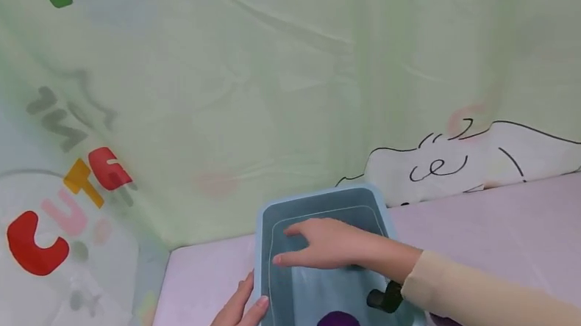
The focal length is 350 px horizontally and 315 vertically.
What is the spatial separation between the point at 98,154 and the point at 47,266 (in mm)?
248

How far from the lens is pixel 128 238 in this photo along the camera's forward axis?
0.696 metres

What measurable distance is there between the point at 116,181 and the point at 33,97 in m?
0.215

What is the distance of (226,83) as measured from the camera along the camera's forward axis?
55.6 cm

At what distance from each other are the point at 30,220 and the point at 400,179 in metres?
0.698

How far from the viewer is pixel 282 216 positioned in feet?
2.126

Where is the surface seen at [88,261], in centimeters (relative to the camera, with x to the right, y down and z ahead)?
(-34.5, 18.6, 58.1)

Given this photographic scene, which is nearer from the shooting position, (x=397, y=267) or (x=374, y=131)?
(x=397, y=267)

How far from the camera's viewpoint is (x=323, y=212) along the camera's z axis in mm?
669

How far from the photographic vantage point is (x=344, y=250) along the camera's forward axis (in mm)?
420

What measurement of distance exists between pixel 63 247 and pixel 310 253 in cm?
39.7

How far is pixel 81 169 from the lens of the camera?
24.81 inches

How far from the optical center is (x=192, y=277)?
30.13 inches

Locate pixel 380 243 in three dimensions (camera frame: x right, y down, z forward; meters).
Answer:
(0.108, 0.108, 0.413)

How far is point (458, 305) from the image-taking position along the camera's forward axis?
0.354 metres

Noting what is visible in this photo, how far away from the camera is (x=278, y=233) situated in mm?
645

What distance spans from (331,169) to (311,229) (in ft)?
0.890

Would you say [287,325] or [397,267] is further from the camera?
[287,325]

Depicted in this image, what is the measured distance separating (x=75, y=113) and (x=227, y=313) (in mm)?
445

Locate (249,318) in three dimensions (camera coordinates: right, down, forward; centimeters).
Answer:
(-5.7, 23.7, 46.1)
